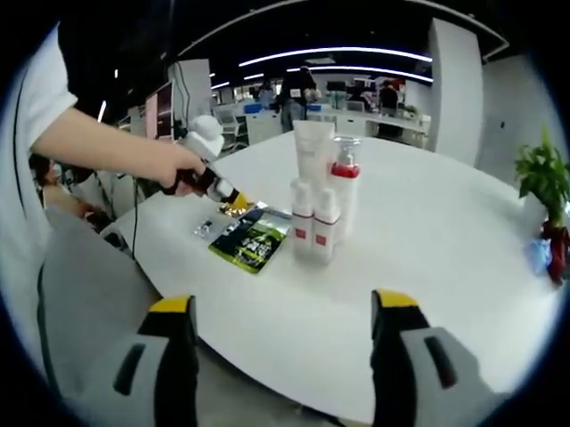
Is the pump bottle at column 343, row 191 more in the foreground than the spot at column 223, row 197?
Yes
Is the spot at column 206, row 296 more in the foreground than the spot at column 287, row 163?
Yes
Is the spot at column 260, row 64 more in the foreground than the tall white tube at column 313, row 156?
No
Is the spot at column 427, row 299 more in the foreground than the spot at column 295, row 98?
Yes
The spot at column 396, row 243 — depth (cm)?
28.0 cm
